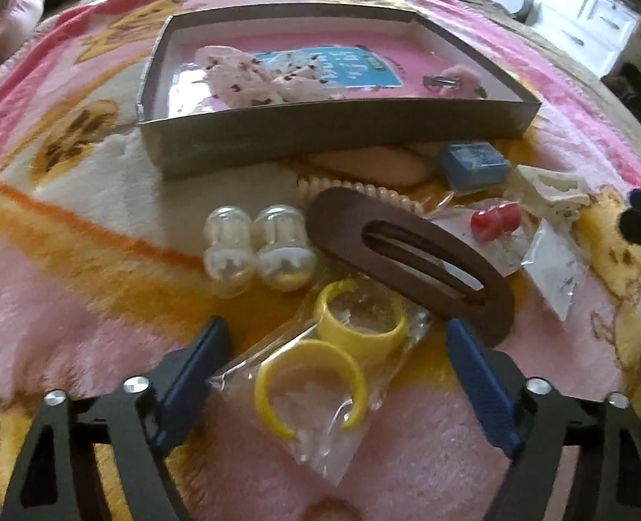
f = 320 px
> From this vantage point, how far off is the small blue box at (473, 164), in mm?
163 mm
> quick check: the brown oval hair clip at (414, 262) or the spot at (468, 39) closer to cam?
the brown oval hair clip at (414, 262)
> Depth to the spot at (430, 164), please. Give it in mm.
193 mm
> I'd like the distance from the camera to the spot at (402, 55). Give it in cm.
28.2 cm
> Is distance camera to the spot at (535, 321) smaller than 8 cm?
no
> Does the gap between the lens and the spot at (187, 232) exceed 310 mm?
no
